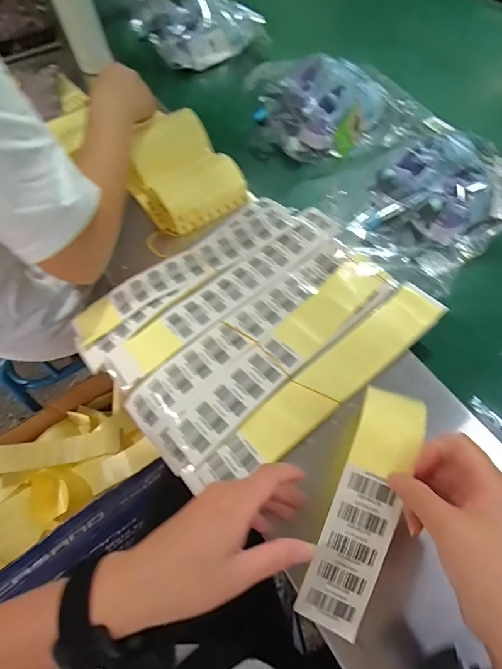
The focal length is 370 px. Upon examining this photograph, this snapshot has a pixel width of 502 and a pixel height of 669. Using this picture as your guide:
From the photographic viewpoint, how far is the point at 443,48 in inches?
41.24

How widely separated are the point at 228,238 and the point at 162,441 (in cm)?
26.7

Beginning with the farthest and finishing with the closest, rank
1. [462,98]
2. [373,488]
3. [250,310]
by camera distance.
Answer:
[462,98]
[250,310]
[373,488]

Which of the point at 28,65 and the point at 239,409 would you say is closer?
the point at 239,409

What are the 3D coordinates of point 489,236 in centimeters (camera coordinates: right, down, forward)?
(30.5, -12.6, 47.6)

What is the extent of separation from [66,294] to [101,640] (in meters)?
0.441

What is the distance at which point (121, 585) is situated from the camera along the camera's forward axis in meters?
0.249

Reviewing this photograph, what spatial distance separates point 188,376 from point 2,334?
0.293 meters

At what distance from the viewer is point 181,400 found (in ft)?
1.304

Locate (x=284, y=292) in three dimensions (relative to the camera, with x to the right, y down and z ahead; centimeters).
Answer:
(4.1, -5.0, 44.8)

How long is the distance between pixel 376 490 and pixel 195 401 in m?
0.193

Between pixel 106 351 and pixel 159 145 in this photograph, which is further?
pixel 159 145

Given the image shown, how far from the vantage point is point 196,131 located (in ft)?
1.755

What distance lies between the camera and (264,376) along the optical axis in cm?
39.6

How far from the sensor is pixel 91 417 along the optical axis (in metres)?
0.795

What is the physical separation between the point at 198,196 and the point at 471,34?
3.316 feet

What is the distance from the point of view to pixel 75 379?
774 mm

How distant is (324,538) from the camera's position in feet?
1.003

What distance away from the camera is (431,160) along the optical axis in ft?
1.605

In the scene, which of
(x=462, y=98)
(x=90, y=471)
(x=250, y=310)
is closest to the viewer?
(x=250, y=310)

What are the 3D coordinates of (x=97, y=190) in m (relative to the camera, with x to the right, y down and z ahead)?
(-0.159, -0.148, 0.384)

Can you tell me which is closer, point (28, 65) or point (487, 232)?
point (487, 232)

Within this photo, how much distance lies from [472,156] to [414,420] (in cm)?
38.9
